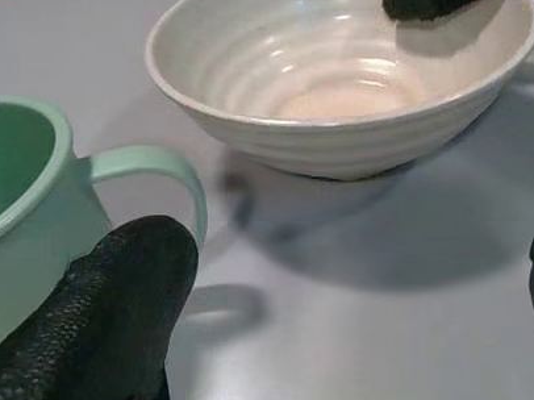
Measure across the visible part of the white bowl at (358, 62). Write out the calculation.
True size ≈ 14.7 cm
Edge pixels: (146, 62), (520, 62)
Size in the image = 520 - 146 = 374 px
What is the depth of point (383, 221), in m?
0.23
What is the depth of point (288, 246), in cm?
22.9
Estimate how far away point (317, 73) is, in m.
0.29
